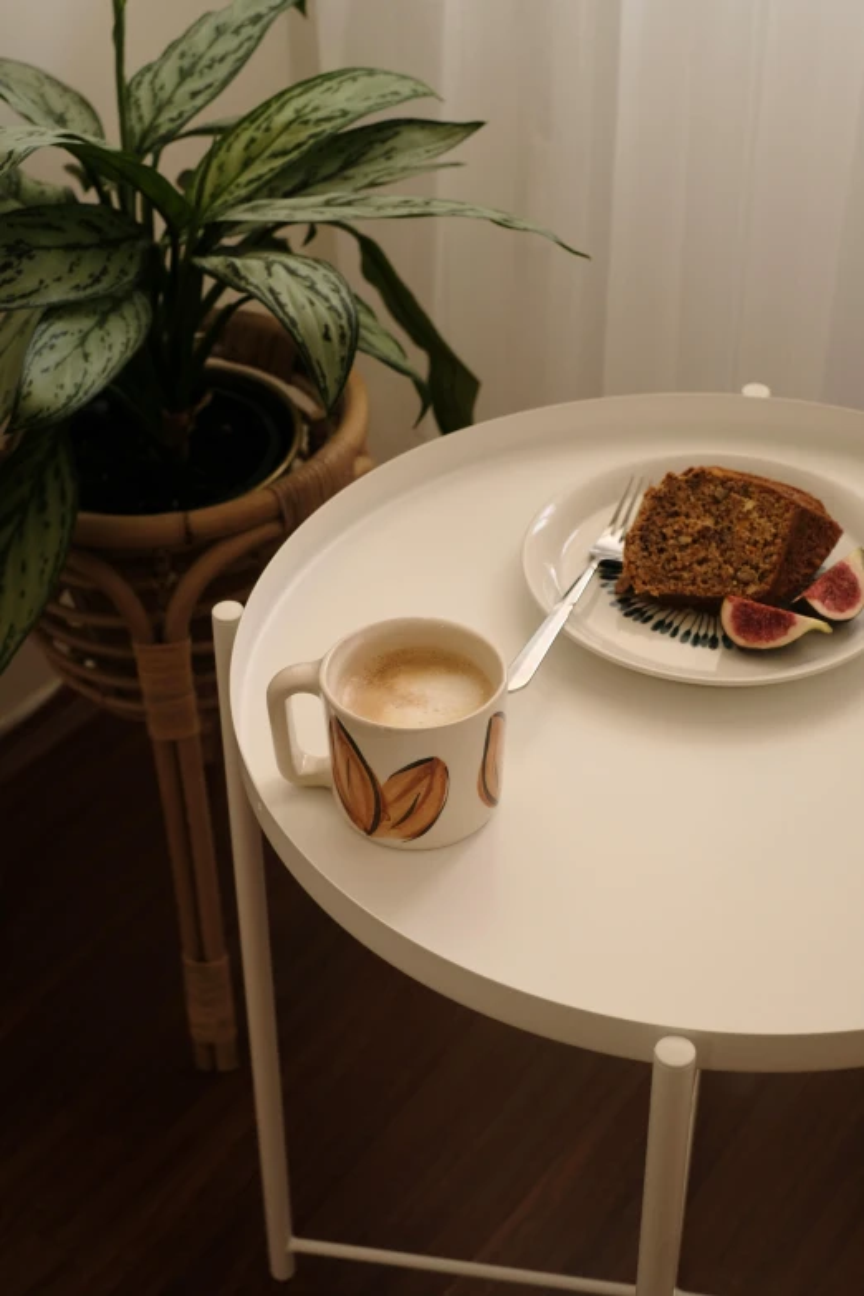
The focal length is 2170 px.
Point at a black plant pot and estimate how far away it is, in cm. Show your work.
Location: (216, 447)
Opposite edges: (78, 477), (298, 419)
Apparent span = sqrt((298 - 78)^2 + (477 - 419)^2) = 228 px
Actual span: about 14.3 cm
Depth = focal length * actual span / apparent span = 2170 * 14.3 / 228 = 136.1 cm
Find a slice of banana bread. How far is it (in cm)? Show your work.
Location: (725, 540)
Opposite edges: (624, 548), (841, 530)
Apparent span = sqrt((841 - 624)^2 + (548 - 530)^2) = 218 px
Actual span: about 11.2 cm
Depth = focal length * actual span / apparent span = 2170 * 11.2 / 218 = 111.5 cm
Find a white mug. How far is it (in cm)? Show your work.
Location: (398, 757)
Opposite edges: (280, 671), (497, 803)
Apparent span = sqrt((497 - 280)^2 + (803 - 671)^2) = 254 px
Actual span: about 11.4 cm
Depth = focal length * actual span / apparent span = 2170 * 11.4 / 254 = 97.4 cm
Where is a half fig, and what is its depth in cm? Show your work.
Location: (765, 624)
Opposite edges: (720, 618), (830, 633)
Apparent span = sqrt((830 - 720)^2 + (633 - 618)^2) = 111 px
Actual span: about 5.5 cm
Depth = focal length * actual span / apparent span = 2170 * 5.5 / 111 = 107.5 cm
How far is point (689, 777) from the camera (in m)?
1.019
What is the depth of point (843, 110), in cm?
142.7
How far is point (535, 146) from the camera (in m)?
1.566
